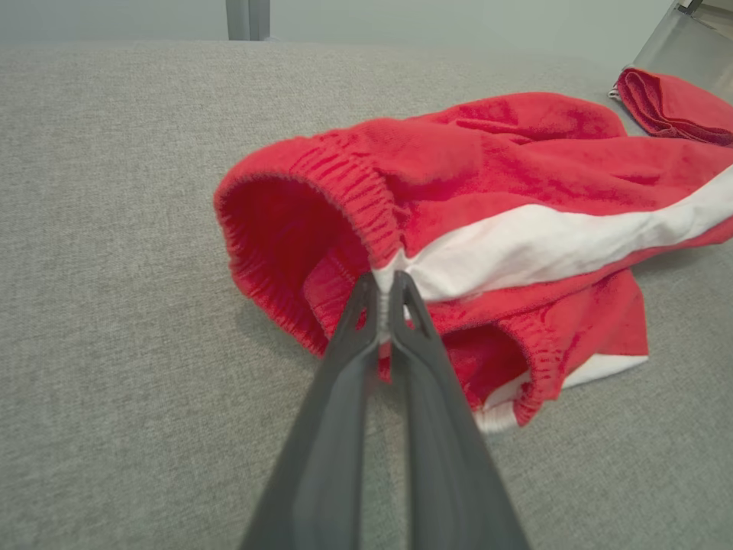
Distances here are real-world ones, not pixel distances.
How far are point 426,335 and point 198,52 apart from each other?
1.010 ft

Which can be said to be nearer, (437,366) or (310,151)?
(437,366)

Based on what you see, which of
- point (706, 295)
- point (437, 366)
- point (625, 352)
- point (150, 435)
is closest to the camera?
point (437, 366)

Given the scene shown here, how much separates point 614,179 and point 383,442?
16.8cm

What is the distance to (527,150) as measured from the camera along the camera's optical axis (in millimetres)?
170

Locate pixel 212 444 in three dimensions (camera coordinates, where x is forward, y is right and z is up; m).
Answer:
(0.125, -0.051, -0.056)

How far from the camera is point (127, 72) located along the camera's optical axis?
0.244m

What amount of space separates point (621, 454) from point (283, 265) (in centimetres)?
16.3

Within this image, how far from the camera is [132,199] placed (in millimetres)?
173

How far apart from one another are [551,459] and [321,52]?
34.7 cm

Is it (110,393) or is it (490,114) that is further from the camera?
(490,114)

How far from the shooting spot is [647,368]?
182 mm

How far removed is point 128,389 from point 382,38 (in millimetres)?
730

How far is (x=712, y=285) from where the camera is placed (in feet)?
0.754

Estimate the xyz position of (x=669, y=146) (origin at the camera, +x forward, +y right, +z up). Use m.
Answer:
(0.218, 0.187, 0.079)

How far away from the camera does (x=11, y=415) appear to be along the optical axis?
0.117 metres

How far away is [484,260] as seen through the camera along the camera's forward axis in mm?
124

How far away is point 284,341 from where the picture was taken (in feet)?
0.487

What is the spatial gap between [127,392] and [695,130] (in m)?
0.455

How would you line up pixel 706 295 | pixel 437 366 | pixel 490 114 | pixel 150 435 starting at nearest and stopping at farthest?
pixel 437 366 < pixel 150 435 < pixel 490 114 < pixel 706 295

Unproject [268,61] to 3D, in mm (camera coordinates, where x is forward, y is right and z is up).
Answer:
(292, -79, 172)

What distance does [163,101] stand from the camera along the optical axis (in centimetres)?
22.5

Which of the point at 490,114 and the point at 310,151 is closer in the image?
the point at 310,151
